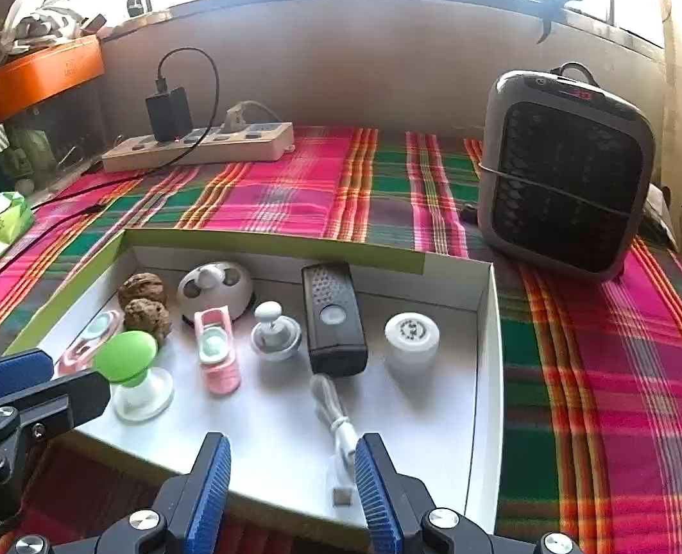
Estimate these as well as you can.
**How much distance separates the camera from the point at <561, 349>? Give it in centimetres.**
About 20.2 cm.

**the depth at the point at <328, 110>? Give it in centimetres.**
About 53.7 cm.

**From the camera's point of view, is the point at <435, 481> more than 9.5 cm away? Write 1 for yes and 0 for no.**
1

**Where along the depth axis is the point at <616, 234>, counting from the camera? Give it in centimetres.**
About 21.0 cm.

